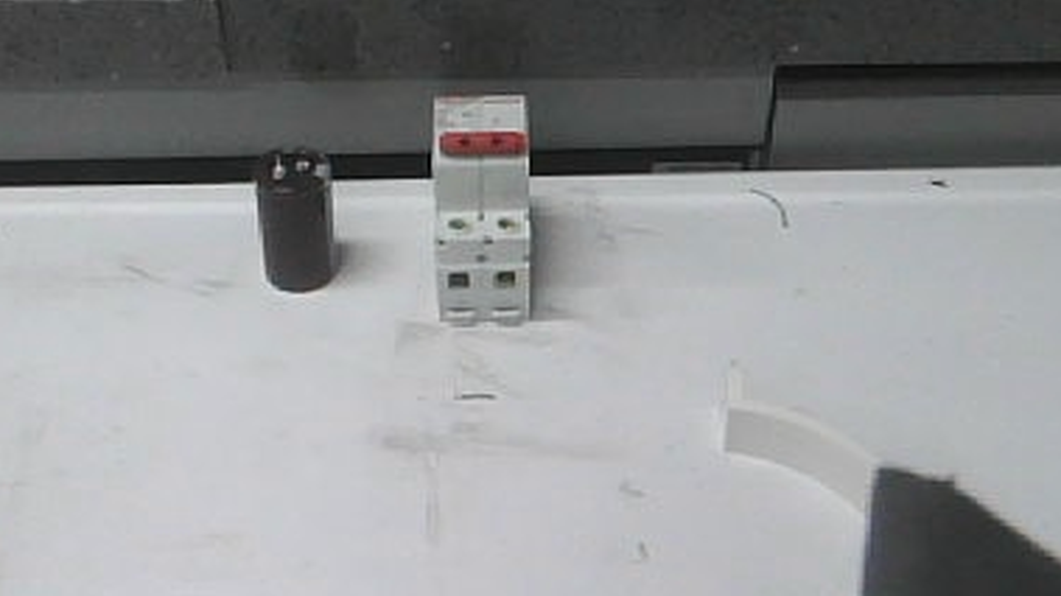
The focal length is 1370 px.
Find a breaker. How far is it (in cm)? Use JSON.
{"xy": [477, 160], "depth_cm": 49.6}
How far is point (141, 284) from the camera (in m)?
0.555
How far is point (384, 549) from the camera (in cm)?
44.5
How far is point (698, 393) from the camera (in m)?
0.494
